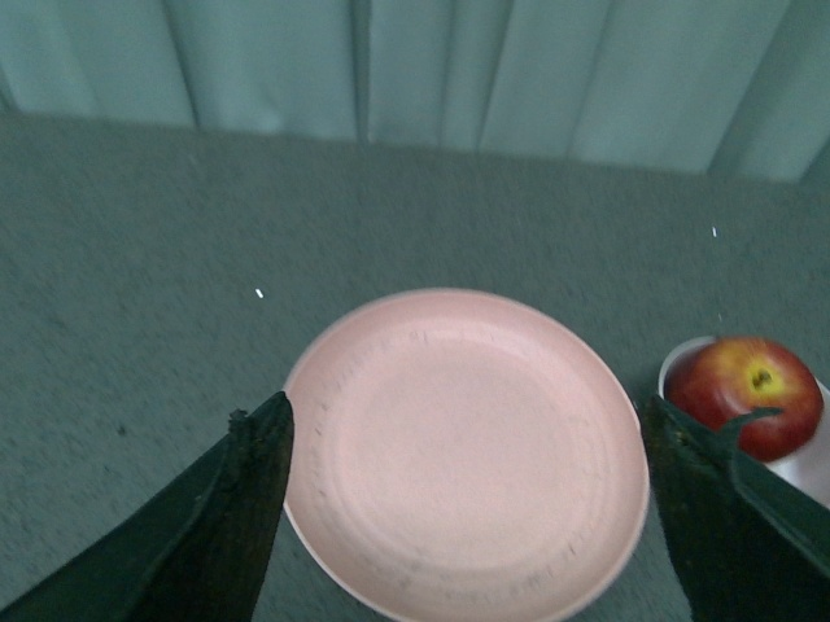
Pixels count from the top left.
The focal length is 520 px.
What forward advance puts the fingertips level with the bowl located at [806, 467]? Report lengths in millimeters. 163 millimeters
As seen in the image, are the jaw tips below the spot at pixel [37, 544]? no
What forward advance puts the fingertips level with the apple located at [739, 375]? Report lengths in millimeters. 173 millimeters
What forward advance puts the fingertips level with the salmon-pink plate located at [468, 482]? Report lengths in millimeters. 148 millimeters
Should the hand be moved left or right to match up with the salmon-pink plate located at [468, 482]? right
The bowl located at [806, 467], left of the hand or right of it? right
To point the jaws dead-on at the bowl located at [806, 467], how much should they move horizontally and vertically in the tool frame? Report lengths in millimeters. right by 246 millimeters, down by 185 millimeters
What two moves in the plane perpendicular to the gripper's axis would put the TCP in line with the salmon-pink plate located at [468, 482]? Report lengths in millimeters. right by 24 millimeters, down by 181 millimeters
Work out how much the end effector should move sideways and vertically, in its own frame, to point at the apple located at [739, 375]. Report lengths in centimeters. right by 18.7 centimeters, down by 11.8 centimeters
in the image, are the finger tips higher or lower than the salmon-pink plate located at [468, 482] higher
